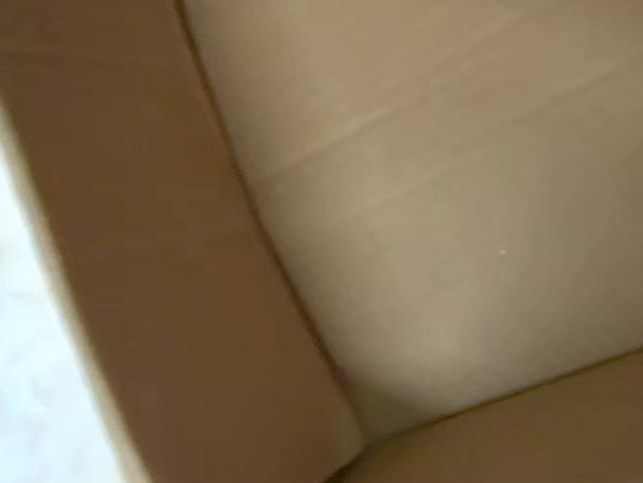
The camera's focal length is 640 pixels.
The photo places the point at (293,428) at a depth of 5 in.
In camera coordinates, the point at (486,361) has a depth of 5 in.
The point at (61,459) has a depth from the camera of 8 in.
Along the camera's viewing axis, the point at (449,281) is 5 in out.
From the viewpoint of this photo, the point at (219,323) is 5 in away.
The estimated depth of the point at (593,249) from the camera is 5 in.
